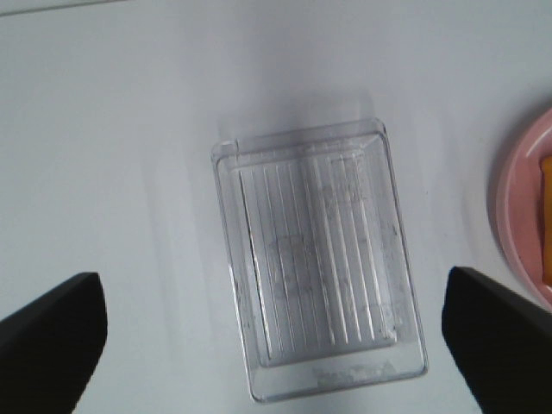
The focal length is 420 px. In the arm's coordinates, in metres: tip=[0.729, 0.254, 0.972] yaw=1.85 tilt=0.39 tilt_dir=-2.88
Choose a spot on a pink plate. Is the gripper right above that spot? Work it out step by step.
Pink plate: at (520, 183)
Where the gripper would land: (265, 233)
Gap right in the image ≈ 0.213 m
Gap up in the image ≈ 0.046 m
Image right, in the arm's axes = (cos(yaw), sin(yaw)) = (cos(1.85), sin(1.85)) = (-0.276, 0.961)
Image up, in the arm's axes = (-sin(yaw), cos(yaw)) = (-0.961, -0.276)
Move = gap right × image right + gap up × image up = 0.213 × (-0.276, 0.961) + 0.046 × (-0.961, -0.276) = (-0.103, 0.192) m
Goal = tip + move = (0.729, 0.254) + (-0.103, 0.192) = (0.626, 0.446) m
Length of the move = √((-0.103)² + 0.192²) = 0.218 m
Lined up (within 0.02 m)? 0.218 ≥ 0.02, so no
